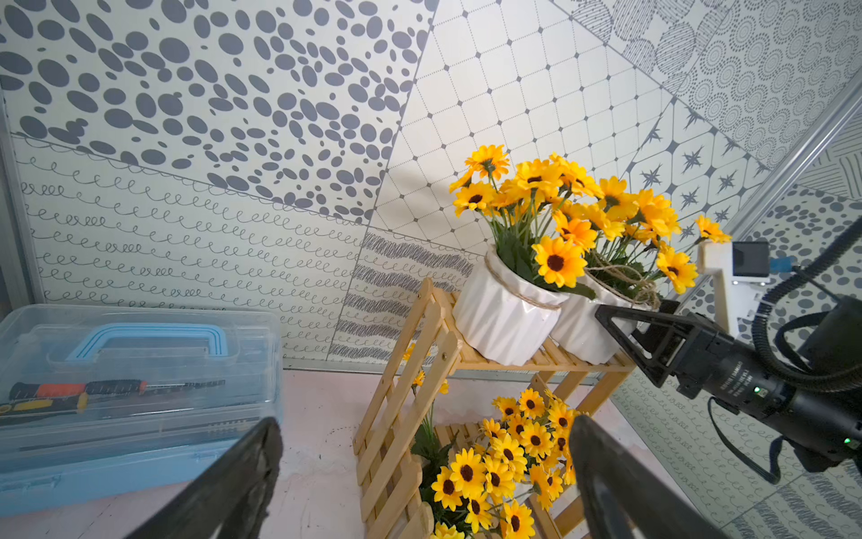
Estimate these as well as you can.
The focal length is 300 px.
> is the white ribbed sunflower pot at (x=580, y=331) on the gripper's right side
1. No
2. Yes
2
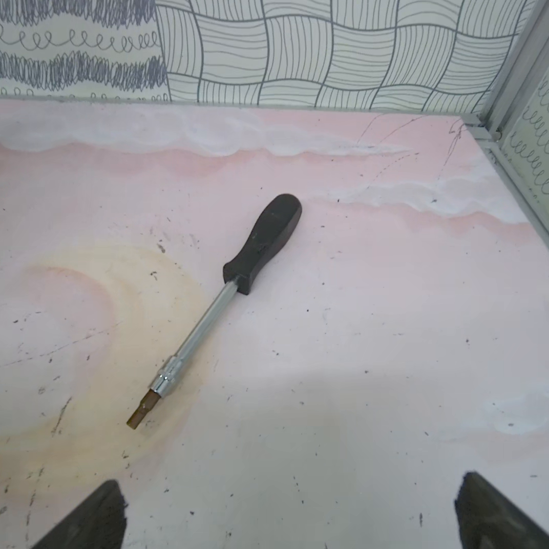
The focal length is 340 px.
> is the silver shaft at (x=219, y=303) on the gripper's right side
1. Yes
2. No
2
